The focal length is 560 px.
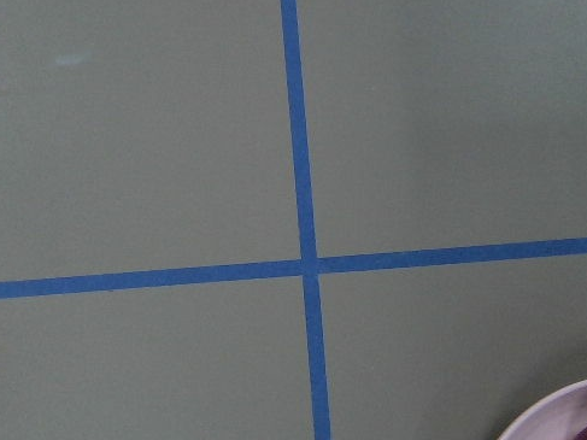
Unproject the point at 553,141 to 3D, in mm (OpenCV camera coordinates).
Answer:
(167, -50, 365)

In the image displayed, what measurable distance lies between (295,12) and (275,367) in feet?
0.747

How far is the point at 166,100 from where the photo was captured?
1.172 ft

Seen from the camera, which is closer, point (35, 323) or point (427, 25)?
point (35, 323)

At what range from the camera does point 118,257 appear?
1.141ft

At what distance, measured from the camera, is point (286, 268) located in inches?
13.84

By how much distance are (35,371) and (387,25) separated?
1.026ft

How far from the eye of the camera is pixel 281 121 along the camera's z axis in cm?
35.9

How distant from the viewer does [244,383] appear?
13.55 inches

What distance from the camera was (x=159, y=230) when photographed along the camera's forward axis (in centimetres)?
35.0

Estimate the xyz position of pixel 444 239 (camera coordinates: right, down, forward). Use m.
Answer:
(0.095, 0.012, 0.357)

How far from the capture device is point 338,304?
1.151 ft

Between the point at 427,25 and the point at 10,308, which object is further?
the point at 427,25

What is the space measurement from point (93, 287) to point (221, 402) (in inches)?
4.19

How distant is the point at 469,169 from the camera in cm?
36.1

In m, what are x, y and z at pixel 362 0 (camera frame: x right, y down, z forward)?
(0.045, -0.144, 0.368)

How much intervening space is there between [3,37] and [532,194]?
0.355 metres

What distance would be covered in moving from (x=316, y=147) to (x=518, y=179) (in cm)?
13.1

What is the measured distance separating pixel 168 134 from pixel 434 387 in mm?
230

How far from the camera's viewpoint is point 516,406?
350 millimetres
